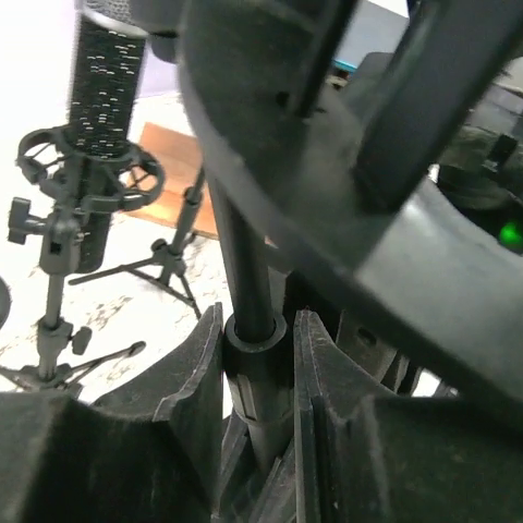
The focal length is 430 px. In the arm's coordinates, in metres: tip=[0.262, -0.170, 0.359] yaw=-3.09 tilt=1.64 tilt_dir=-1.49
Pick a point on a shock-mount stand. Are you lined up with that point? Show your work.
Shock-mount stand: at (168, 255)
Where the gripper would land if it went straight down: below the picture
Error right in the picture: about -0.024 m
Error up in the picture: about 0.263 m
Picture right, in the arm's axes = (cos(yaw), sin(yaw)) = (cos(-3.09), sin(-3.09)) = (-0.999, -0.052)
Picture up, in the arm's axes = (-sin(yaw), cos(yaw)) = (0.052, -0.999)
Move = error right * picture right + error up * picture up = -0.024 * (-0.999, -0.052) + 0.263 * (0.052, -0.999) = (0.038, -0.261) m
Goal = tip + move = (0.262, -0.170) + (0.038, -0.261) = (0.300, -0.431) m
Length of the move = sqrt(0.038^2 + (-0.261)^2) = 0.264 m
Lined up (within 0.02 m)? 0.264 >= 0.02, so no
